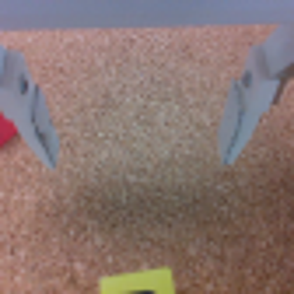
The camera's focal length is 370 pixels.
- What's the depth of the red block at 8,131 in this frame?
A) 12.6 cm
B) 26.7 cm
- B)
